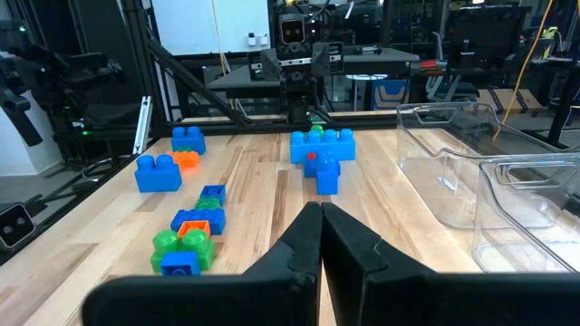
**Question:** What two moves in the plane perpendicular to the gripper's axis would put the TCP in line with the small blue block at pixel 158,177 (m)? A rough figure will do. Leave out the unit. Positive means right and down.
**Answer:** -0.24, 0.13

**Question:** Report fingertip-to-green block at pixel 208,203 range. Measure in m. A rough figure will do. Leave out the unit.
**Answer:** 0.34

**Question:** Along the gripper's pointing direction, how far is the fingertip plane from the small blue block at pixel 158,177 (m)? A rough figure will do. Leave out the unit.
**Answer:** 0.35

